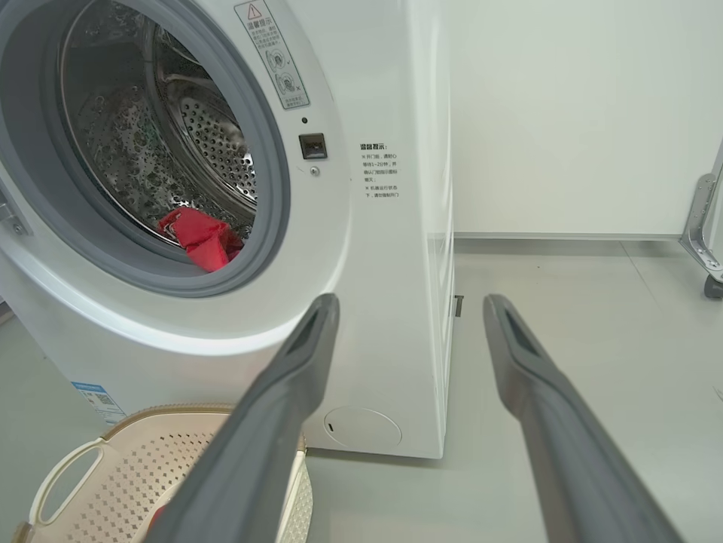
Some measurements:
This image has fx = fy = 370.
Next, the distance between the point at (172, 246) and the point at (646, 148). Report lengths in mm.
About 926 mm.
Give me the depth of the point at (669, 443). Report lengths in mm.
About 498 mm.
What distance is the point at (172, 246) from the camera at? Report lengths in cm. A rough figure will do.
About 52 cm.
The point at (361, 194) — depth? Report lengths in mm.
About 323 mm.
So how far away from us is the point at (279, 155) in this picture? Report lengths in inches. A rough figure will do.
About 14 in.
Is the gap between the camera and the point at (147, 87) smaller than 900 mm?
Yep.
